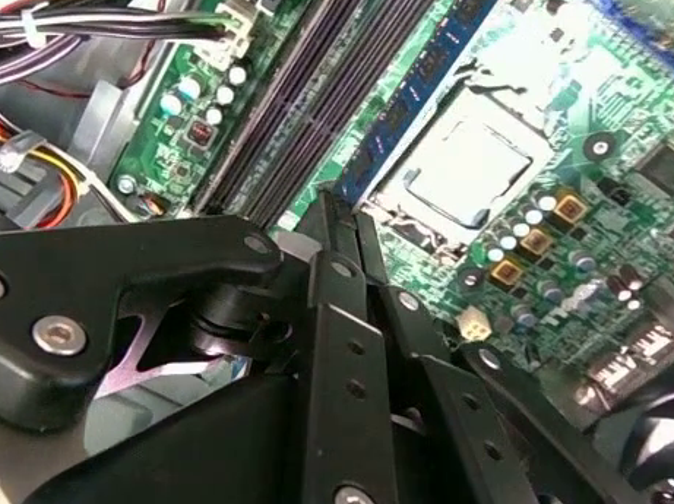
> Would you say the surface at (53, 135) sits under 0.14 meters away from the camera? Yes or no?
no
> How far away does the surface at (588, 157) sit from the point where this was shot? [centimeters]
23.5 centimeters
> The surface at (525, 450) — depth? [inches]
4.3 inches
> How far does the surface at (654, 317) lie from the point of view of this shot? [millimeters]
270 millimeters
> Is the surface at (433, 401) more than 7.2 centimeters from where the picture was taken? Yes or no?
yes
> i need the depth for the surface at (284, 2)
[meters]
0.202 meters
